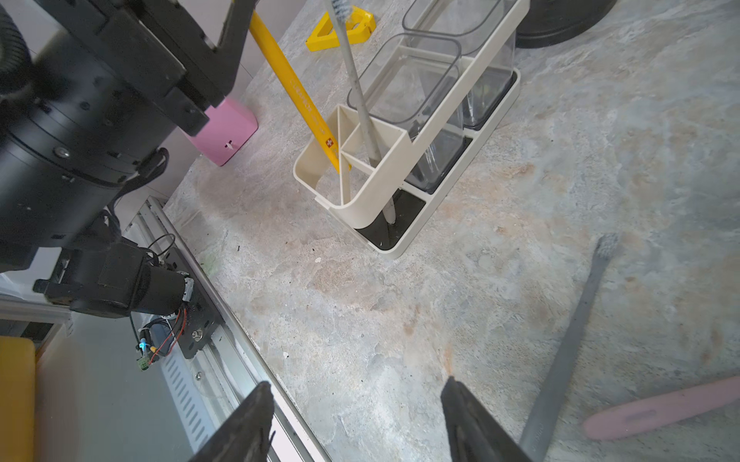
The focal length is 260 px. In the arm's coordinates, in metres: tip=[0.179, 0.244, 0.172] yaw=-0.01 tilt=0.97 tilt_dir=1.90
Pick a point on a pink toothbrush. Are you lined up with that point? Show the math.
Pink toothbrush: pixel (660, 408)
Where the gripper would land if it went straight down: (440, 381)
Gap right in the picture ≈ 0.139 m
Gap up in the picture ≈ -0.011 m
Picture right, in the arm's axes = (cos(yaw), sin(yaw)) = (cos(-0.01), sin(-0.01)) = (1.000, -0.010)
Picture up, in the arm's axes = (-sin(yaw), cos(yaw)) = (0.010, 1.000)
Move = gap right × picture right + gap up × picture up = 0.139 × (1.000, -0.010) + (-0.011) × (0.010, 1.000) = (0.139, -0.012) m
New position = tip + move = (0.179, 0.244) + (0.139, -0.012) = (0.318, 0.232) m
Length of the move = √(0.139² + (-0.012)²) = 0.140 m
Lined up (within 0.02 m)? 0.140 ≥ 0.02, so no
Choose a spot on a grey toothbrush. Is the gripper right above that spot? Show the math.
Grey toothbrush: pixel (360, 99)
Where the gripper would land if it went straight down: (440, 381)
Gap right in the picture ≈ -0.013 m
Gap up in the picture ≈ 0.180 m
Picture right, in the arm's axes = (cos(yaw), sin(yaw)) = (cos(-0.01), sin(-0.01)) = (1.000, -0.010)
Picture up, in the arm's axes = (-sin(yaw), cos(yaw)) = (0.010, 1.000)
Move = gap right × picture right + gap up × picture up = -0.013 × (1.000, -0.010) + 0.180 × (0.010, 1.000) = (-0.011, 0.180) m
New position = tip + move = (0.179, 0.244) + (-0.011, 0.180) = (0.168, 0.424) m
Length of the move = √((-0.011)² + 0.180²) = 0.180 m
Lined up (within 0.02 m)? 0.180 ≥ 0.02, so no
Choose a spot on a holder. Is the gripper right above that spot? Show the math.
Holder: pixel (400, 172)
Where the gripper would land if it went straight down: (440, 381)
Gap right in the picture ≈ 0.005 m, ignoring height (the point only appears left of the landing spot because of the viewpoint)
Gap up in the picture ≈ 0.139 m
Picture right, in the arm's axes = (cos(yaw), sin(yaw)) = (cos(-0.01), sin(-0.01)) = (1.000, -0.010)
Picture up, in the arm's axes = (-sin(yaw), cos(yaw)) = (0.010, 1.000)
Move = gap right × picture right + gap up × picture up = 0.005 × (1.000, -0.010) + 0.139 × (0.010, 1.000) = (0.006, 0.139) m
New position = tip + move = (0.179, 0.244) + (0.006, 0.139) = (0.185, 0.383) m
Length of the move = √(0.006² + 0.139²) = 0.139 m
Lined up (within 0.02 m)? 0.139 ≥ 0.02, so no
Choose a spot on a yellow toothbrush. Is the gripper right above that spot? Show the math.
Yellow toothbrush: pixel (296, 92)
Where the gripper would land if it went straight down: (440, 381)
Gap right in the picture ≈ -0.055 m
Gap up in the picture ≈ 0.185 m
Picture right, in the arm's axes = (cos(yaw), sin(yaw)) = (cos(-0.01), sin(-0.01)) = (1.000, -0.010)
Picture up, in the arm's axes = (-sin(yaw), cos(yaw)) = (0.010, 1.000)
Move = gap right × picture right + gap up × picture up = -0.055 × (1.000, -0.010) + 0.185 × (0.010, 1.000) = (-0.053, 0.186) m
New position = tip + move = (0.179, 0.244) + (-0.053, 0.186) = (0.126, 0.430) m
Length of the move = √((-0.053)² + 0.186²) = 0.193 m
Lined up (within 0.02 m)? 0.193 ≥ 0.02, so no
